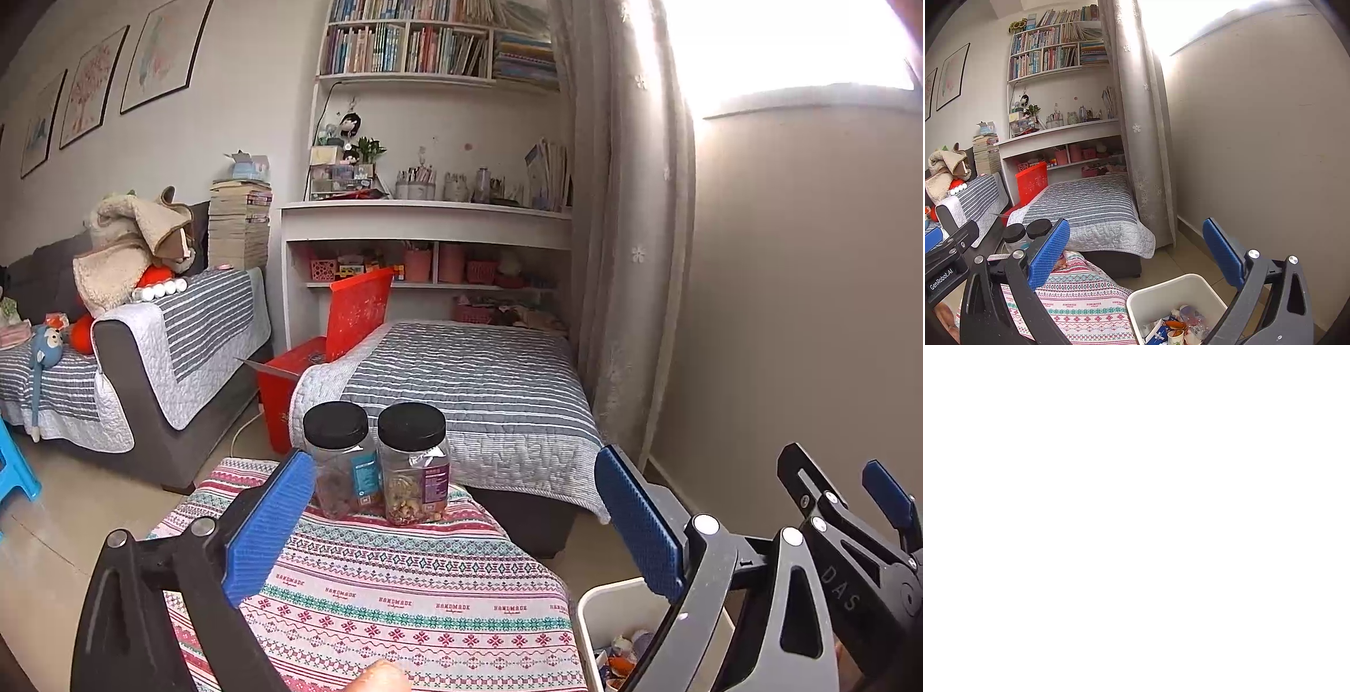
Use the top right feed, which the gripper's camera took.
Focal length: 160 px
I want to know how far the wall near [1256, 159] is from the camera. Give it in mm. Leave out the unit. 446
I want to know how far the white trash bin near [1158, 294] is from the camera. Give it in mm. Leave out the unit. 377
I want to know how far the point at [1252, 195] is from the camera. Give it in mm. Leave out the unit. 485
